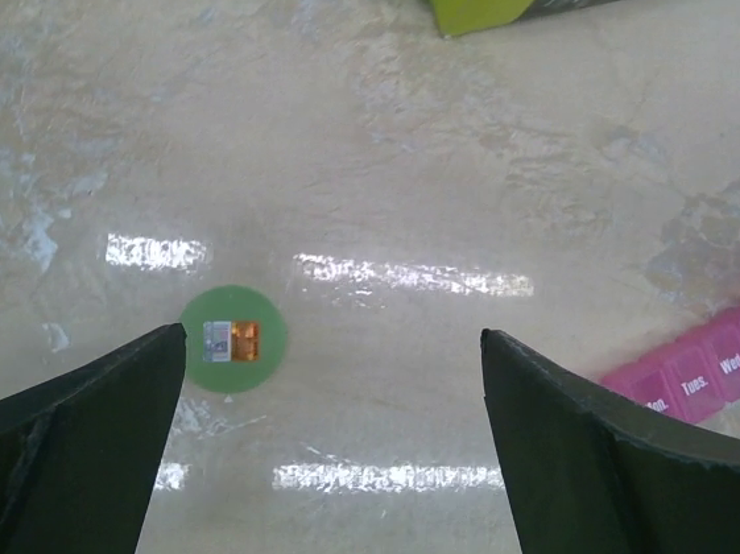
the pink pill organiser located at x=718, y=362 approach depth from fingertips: 0.061 meters
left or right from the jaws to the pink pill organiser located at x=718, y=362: right
